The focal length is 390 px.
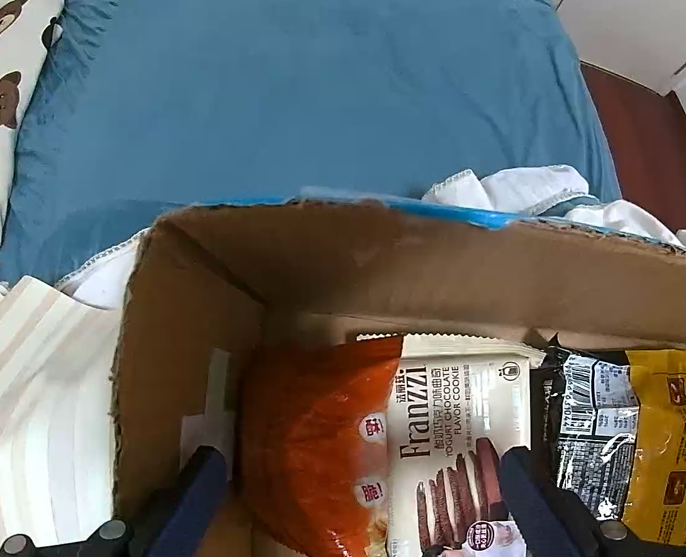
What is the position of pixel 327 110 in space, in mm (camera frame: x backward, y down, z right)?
(-535, -252, -25)

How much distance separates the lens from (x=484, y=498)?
4.56 inches

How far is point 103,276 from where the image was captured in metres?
0.260

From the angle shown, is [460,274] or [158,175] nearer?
[460,274]

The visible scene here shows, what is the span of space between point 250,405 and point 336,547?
61 mm

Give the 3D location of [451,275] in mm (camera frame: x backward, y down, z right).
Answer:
(-109, -1, 31)

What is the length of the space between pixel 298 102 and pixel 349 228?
1.724ft

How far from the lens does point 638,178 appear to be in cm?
115.3

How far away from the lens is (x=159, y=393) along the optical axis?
8.9cm

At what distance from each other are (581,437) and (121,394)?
16.0 centimetres

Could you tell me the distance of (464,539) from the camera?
4.42 inches

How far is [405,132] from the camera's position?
52.6 cm

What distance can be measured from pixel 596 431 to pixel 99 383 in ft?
0.731

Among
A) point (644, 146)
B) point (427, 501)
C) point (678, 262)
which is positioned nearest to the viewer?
point (678, 262)

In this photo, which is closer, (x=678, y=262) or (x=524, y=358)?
(x=678, y=262)

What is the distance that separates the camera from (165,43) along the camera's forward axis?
584mm

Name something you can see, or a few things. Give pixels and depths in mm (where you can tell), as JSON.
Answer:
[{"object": "black pack", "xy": [585, 423], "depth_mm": 125}, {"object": "striped cloth", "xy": [12, 403]}, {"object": "blue sheet", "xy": [294, 71], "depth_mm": 561}, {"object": "white Franzzi cookie pack", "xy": [458, 456], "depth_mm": 121}, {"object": "orange pack", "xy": [314, 449], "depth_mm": 118}, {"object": "open cardboard box", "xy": [483, 266], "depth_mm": 100}]

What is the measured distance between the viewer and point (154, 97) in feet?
1.806
